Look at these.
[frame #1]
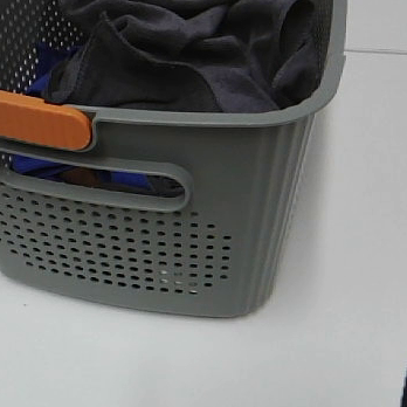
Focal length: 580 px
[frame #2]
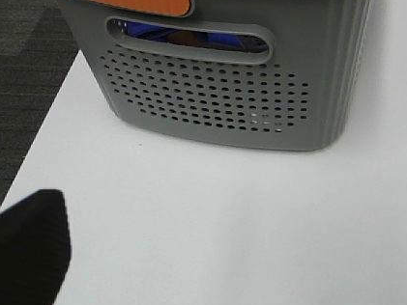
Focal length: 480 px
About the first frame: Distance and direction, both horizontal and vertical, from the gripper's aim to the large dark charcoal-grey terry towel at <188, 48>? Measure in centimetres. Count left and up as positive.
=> (-2.0, 5.8)
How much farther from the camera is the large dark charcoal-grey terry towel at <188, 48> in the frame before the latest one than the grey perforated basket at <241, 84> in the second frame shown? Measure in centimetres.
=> 14.6
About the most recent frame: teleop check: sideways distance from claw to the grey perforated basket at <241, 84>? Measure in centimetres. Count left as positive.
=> 0.9
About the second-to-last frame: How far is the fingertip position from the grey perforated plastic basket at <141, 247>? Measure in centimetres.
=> 25.7
